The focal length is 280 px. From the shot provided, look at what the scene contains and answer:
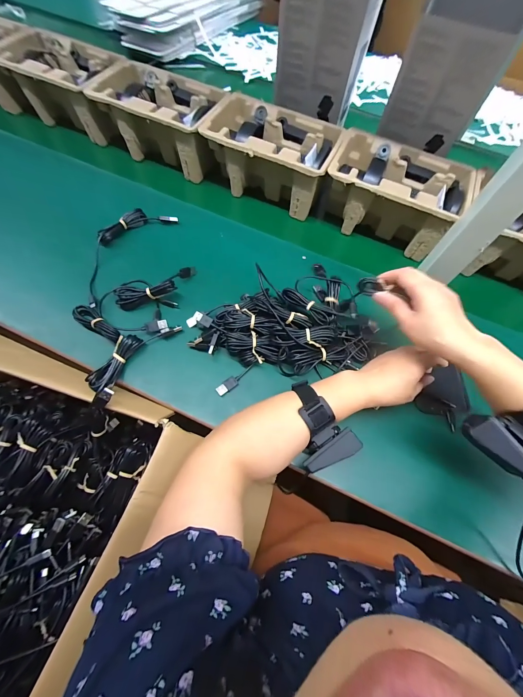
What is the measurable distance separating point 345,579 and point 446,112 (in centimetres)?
73.8

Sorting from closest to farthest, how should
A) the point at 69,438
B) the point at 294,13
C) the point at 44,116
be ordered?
the point at 69,438 < the point at 294,13 < the point at 44,116

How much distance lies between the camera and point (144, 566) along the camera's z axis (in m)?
0.196

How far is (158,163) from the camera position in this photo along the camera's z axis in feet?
1.985

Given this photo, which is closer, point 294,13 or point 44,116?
point 294,13

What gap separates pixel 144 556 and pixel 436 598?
0.238 m

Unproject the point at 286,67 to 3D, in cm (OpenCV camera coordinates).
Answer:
(4.9, -55.6, 56.2)

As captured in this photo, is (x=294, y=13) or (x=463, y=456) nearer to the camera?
(x=463, y=456)

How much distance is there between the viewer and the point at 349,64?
0.530 metres

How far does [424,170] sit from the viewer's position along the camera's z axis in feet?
1.624

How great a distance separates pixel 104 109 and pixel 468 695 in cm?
76.4

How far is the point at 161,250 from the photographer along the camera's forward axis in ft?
1.760

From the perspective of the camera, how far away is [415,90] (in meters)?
0.516

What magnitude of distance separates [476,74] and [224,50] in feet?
2.297

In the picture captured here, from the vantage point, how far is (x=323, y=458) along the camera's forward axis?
33.4cm

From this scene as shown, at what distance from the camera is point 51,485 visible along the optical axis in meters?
0.404

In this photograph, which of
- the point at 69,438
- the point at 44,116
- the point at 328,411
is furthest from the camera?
the point at 44,116

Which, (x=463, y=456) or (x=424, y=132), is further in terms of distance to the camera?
(x=424, y=132)

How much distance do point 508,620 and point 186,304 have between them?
18.56 inches

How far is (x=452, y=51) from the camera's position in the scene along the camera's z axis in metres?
0.459

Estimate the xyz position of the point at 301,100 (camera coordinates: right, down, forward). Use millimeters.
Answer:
(84, -525, 601)

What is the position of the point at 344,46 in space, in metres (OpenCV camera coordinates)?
(0.148, -0.543, 0.511)

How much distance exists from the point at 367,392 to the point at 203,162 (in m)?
0.515
